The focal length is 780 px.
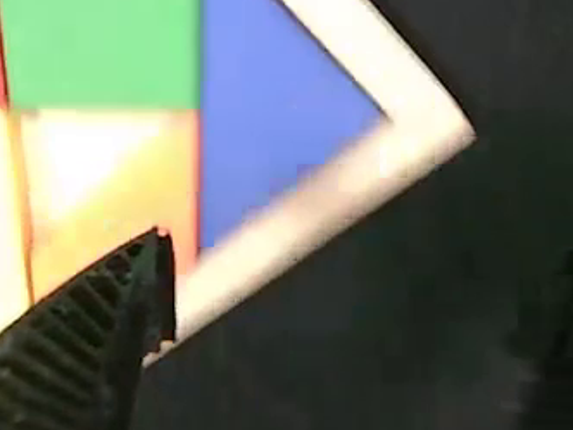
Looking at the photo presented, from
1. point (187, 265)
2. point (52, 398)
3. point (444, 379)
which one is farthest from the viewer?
point (444, 379)

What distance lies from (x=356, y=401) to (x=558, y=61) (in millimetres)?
95

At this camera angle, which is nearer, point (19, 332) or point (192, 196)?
point (19, 332)

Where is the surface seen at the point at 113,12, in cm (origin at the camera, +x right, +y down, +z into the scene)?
(-3.2, -3.7, 14.0)

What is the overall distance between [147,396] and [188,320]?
0.028 meters

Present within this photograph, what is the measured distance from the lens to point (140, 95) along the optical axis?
0.489 ft

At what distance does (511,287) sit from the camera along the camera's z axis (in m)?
0.184

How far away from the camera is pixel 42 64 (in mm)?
144

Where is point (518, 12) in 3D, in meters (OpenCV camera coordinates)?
(0.044, -0.039, 0.151)

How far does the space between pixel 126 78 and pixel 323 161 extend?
1.72 inches

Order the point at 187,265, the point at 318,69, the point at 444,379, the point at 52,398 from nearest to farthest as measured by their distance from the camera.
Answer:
the point at 52,398
the point at 318,69
the point at 187,265
the point at 444,379

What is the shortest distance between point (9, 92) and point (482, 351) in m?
0.123

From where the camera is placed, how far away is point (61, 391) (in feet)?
0.311

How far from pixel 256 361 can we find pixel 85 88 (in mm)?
81

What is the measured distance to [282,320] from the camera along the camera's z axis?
187 mm

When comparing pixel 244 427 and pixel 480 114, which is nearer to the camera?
pixel 480 114

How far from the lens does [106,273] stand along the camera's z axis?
118 mm

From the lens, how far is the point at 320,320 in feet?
0.614

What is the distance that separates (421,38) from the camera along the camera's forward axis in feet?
0.500

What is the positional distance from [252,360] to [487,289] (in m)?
0.057

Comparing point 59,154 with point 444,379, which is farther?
point 444,379

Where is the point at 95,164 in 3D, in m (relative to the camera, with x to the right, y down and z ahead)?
(-0.040, -0.010, 0.161)

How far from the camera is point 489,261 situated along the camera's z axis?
180mm
